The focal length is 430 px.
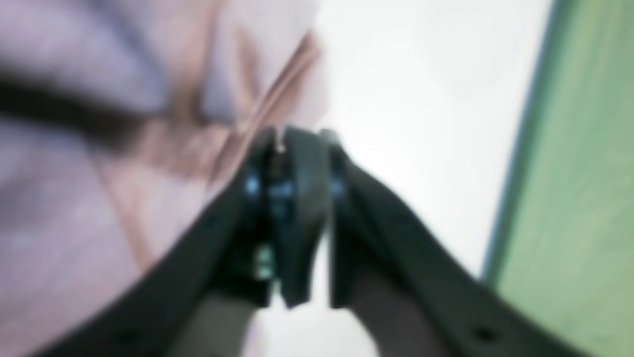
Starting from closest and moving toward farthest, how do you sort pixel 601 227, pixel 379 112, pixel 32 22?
pixel 32 22 → pixel 379 112 → pixel 601 227

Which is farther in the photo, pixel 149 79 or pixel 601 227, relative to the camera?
pixel 601 227

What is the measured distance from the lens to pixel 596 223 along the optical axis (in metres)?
0.29

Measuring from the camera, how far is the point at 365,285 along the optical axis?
8.6cm

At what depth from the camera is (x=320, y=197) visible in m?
0.09

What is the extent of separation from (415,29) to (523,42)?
7.6 centimetres

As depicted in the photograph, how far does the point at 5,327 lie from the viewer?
143 millimetres

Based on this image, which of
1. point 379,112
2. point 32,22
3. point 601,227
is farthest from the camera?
point 601,227

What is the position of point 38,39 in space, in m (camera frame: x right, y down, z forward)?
(-0.088, -0.044, 0.134)

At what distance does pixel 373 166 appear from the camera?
0.20 metres

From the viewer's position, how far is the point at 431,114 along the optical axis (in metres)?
0.21

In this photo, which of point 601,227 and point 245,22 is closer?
point 245,22

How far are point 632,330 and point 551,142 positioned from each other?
0.19 m

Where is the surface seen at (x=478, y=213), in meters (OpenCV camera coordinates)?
(0.091, 0.020, 0.240)

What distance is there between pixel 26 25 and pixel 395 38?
0.14 meters

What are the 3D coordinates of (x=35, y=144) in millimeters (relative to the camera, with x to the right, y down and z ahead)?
(-94, -11, 141)

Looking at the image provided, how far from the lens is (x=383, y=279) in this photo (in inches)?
3.05

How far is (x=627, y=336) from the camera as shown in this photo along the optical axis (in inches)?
12.93

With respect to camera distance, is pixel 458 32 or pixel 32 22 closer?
pixel 32 22

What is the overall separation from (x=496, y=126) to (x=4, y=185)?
0.23 metres

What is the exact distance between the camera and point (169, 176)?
0.529ft

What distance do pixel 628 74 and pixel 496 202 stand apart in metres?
0.13

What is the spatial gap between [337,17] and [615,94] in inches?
8.12
